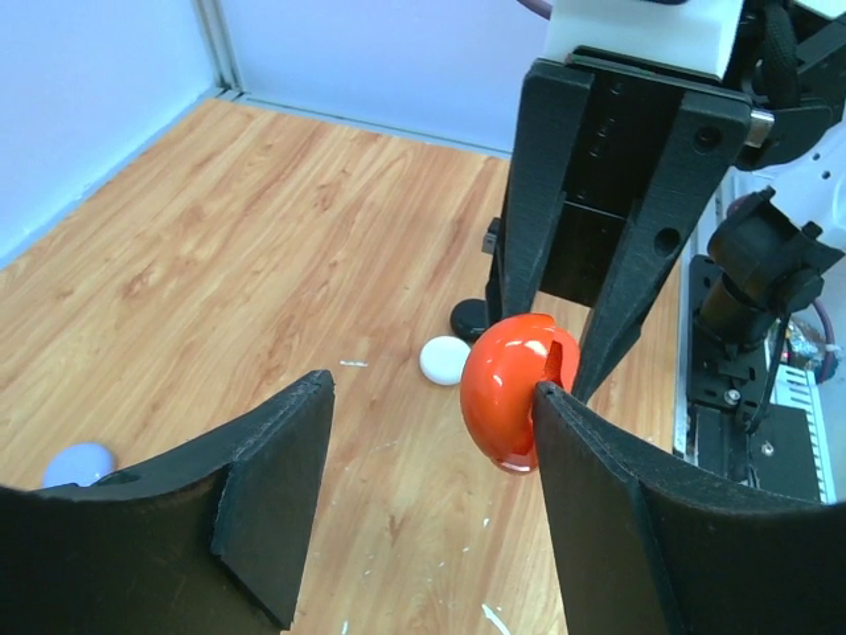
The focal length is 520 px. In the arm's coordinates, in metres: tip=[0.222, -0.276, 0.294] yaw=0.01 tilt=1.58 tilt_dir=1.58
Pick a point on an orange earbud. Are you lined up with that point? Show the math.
Orange earbud: pixel (524, 351)
Spot straight below the gripper: (434, 605)
Gap right in the image: about 0.027 m
Gap up in the image: about 0.010 m
Image right, in the arm's axes = (cos(yaw), sin(yaw)) = (cos(0.01), sin(0.01)) = (1.000, 0.010)
Image up, in the arm's axes = (-sin(yaw), cos(yaw)) = (-0.010, 1.000)
Move = gap right * image right + gap up * image up = 0.027 * (1.000, 0.010) + 0.010 * (-0.010, 1.000) = (0.027, 0.010) m
New position = tip + move = (0.222, -0.276) + (0.027, 0.010) = (0.249, -0.266) m
Length of the move = sqrt(0.027^2 + 0.010^2) = 0.029 m
Lined up (within 0.02 m)? 0.029 >= 0.02, so no
